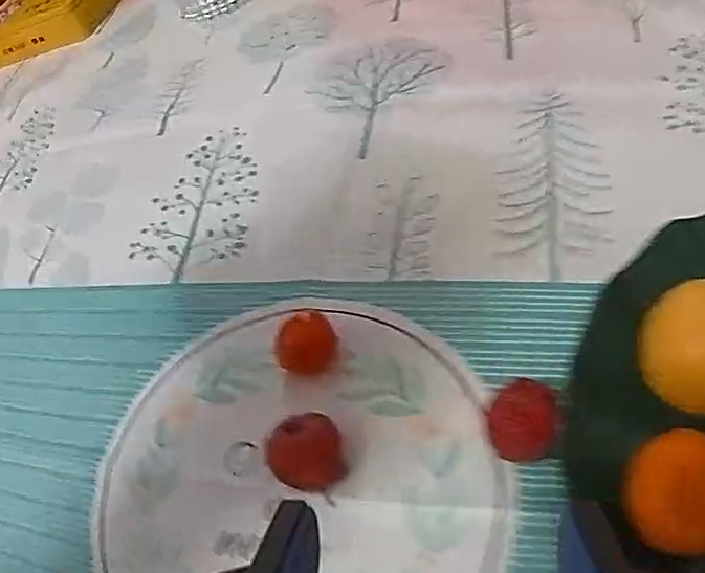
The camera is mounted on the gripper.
Operator: So how much further back is the point at column 421, row 282 than the point at column 614, row 279, then, in mm?
Robot: 59 mm
Operator: How far does the camera sit from the point at column 79, row 491, in mm?
Robot: 301 mm
Operator: What depth does the camera see the point at column 330, row 218 at, in mm?
Robot: 359 mm
Operator: The point at column 372, row 362 — depth, in mm?
Robot: 298 mm
Operator: How far from the camera would you say the point at column 43, row 14 is, in mm?
Robot: 597 mm
Operator: what is distance of the point at column 652, row 436 to the camera
Report lengths in mm.
Robot: 227 mm
Operator: Straight-line distance, the point at column 614, row 279 to the point at column 372, row 362, in mm?
Robot: 117 mm
